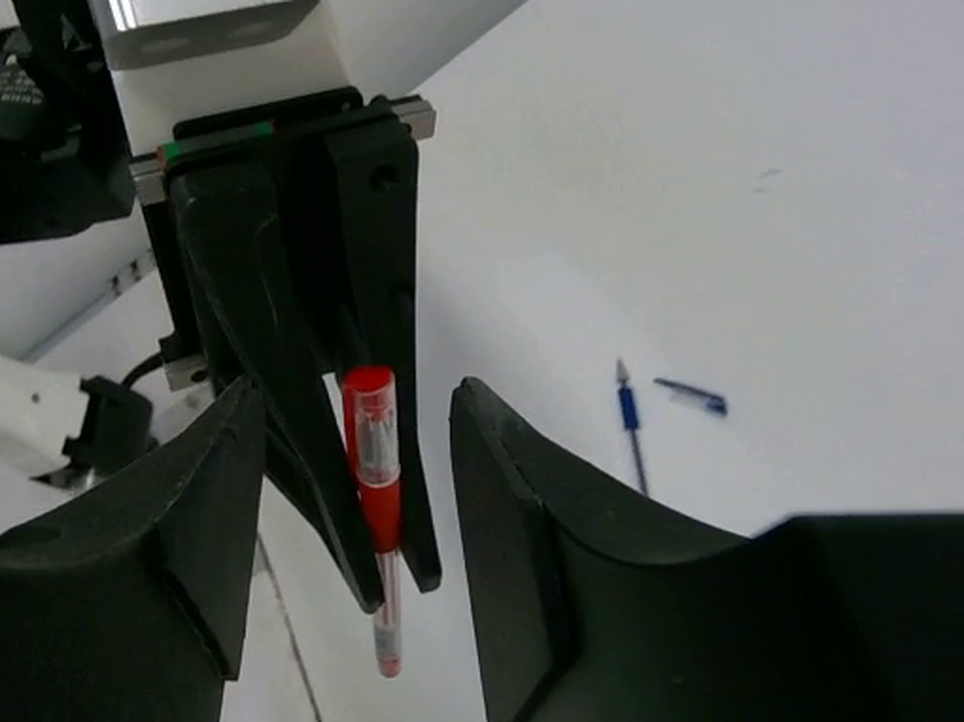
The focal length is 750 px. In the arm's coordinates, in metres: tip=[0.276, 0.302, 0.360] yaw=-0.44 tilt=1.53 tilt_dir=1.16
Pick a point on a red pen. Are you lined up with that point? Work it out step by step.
Red pen: at (369, 386)
Where the gripper would land if lowered straight down: (682, 684)
Offset right in the picture ≈ -0.010 m
Offset up in the picture ≈ 0.016 m
Picture right, in the arm's axes = (cos(yaw), sin(yaw)) = (cos(-0.44), sin(-0.44)) = (0.905, -0.426)
Picture up, in the arm's axes = (-sin(yaw), cos(yaw)) = (0.426, 0.905)
Move = offset right × picture right + offset up × picture up = -0.010 × (0.905, -0.426) + 0.016 × (0.426, 0.905) = (-0.002, 0.019) m
Goal = tip + move = (0.276, 0.302) + (-0.002, 0.019) = (0.274, 0.321) m
Distance to move = √((-0.002)² + 0.019²) = 0.019 m
Lined up (within 0.02 m)? 0.019 < 0.02, so yes
